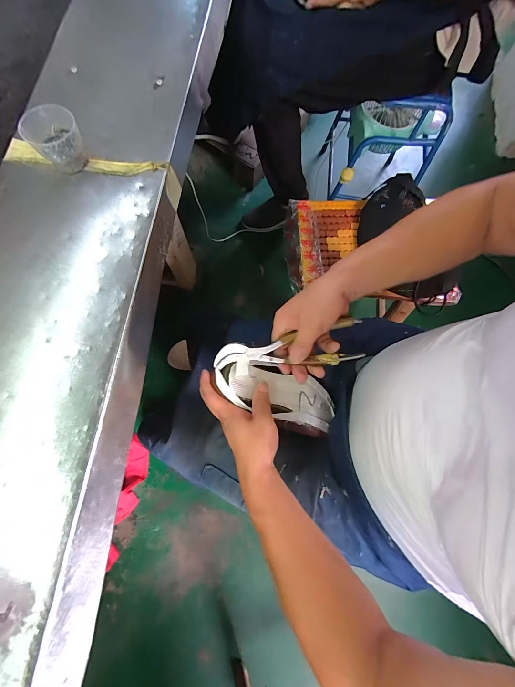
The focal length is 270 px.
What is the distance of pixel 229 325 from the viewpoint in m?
1.064

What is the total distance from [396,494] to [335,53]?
34.94 inches

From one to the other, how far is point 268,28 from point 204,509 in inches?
51.39

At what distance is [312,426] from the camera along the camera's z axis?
1.400ft

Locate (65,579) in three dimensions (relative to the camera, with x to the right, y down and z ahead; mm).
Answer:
(-195, 240, 277)

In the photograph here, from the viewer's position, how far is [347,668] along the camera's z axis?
0.771ft

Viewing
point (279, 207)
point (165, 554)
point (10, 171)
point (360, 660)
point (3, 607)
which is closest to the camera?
point (360, 660)

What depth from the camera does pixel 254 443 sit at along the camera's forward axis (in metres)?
0.339

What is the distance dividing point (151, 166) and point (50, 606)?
516 mm

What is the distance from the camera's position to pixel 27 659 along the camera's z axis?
10.31 inches

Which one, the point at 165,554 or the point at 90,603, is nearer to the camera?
the point at 90,603

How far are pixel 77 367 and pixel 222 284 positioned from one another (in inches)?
30.64

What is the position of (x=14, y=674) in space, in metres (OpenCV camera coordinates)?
(-0.231, 0.314, 0.259)

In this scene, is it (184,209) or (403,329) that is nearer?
(403,329)

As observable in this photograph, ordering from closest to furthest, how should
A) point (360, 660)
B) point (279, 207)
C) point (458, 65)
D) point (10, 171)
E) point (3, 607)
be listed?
point (360, 660) < point (3, 607) < point (10, 171) < point (458, 65) < point (279, 207)

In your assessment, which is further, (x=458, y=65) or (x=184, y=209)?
(x=184, y=209)

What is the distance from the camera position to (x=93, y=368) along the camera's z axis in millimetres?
323

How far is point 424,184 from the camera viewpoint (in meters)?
1.188

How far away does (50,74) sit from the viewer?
415 mm

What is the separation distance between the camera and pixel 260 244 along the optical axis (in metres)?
1.085

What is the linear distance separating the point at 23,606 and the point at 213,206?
1.133 metres

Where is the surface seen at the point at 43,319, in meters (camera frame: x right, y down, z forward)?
(-0.260, -0.029, 0.331)

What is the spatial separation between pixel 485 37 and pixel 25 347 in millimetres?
1005
